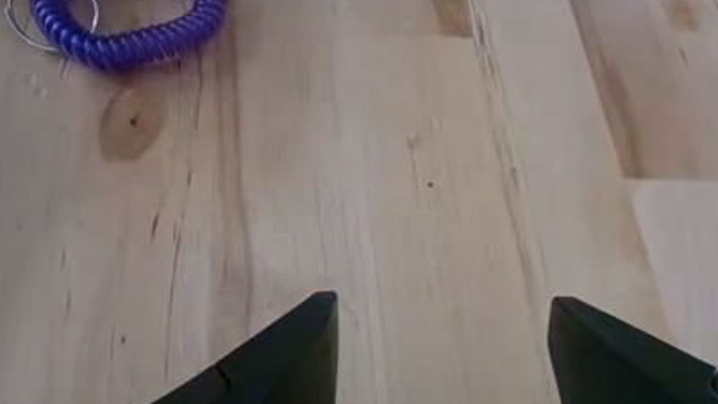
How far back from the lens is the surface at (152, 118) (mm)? 171 mm
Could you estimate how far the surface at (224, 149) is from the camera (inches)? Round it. 7 in
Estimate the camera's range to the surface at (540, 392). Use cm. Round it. 15 cm
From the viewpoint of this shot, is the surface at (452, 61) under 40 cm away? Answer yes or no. Yes
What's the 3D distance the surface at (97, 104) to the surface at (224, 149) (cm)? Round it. 4 cm
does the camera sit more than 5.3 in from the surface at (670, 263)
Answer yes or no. Yes
